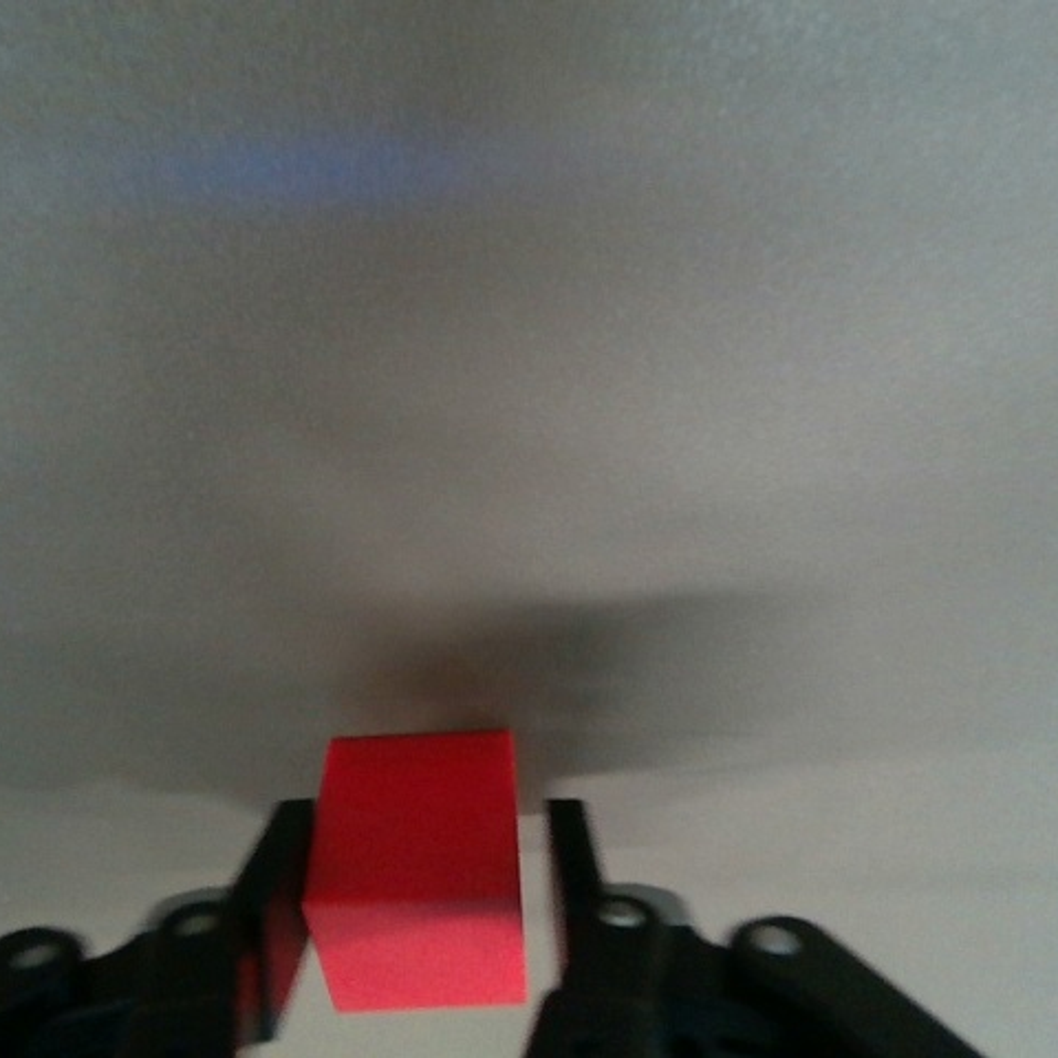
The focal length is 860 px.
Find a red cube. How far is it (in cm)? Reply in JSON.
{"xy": [419, 895], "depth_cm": 13.5}
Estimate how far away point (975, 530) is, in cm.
13.6
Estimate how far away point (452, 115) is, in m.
0.100
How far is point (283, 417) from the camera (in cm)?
12.2
